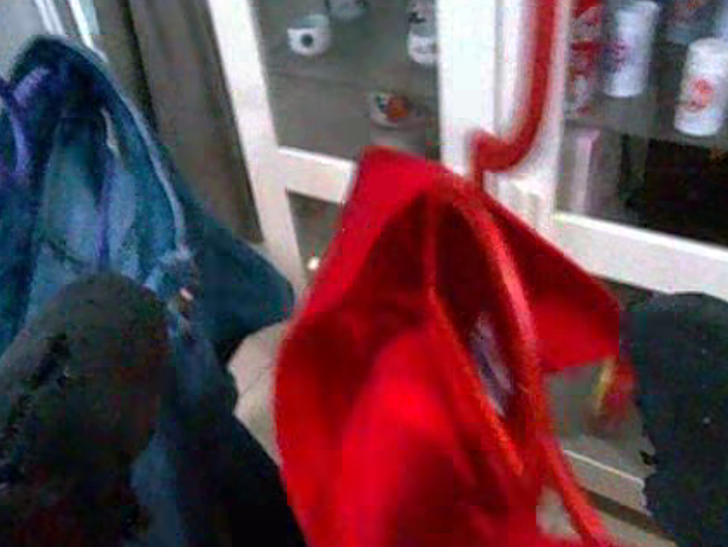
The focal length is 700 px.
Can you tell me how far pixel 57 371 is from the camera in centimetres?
7.3

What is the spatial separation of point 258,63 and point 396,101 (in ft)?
0.594

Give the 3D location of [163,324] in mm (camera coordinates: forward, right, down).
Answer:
(97, -28, 7)

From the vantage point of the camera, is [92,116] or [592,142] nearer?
[92,116]

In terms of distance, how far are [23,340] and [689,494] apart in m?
0.081

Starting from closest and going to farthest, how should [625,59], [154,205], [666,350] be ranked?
[666,350], [154,205], [625,59]

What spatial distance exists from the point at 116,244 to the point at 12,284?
0.254 feet

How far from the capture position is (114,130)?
1.064 feet

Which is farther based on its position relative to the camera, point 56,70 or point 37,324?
point 56,70

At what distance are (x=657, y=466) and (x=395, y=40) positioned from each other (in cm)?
89.7

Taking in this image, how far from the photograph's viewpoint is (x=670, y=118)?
0.737m

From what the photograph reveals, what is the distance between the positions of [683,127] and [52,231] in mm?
629

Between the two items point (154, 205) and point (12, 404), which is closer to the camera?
point (12, 404)

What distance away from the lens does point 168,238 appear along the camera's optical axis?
28.6cm

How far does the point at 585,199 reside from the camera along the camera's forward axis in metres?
0.775

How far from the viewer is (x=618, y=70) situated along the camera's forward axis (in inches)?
28.92

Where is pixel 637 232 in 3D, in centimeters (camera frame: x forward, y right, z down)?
(76.6, 29.5, -4.4)

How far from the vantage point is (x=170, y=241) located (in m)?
0.285

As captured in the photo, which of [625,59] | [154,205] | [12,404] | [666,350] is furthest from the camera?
[625,59]

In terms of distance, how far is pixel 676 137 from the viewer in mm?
738

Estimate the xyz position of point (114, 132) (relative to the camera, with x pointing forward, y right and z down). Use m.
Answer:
(0.325, -0.117, -0.067)

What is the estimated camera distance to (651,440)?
0.318 ft

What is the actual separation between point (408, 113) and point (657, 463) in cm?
84.5
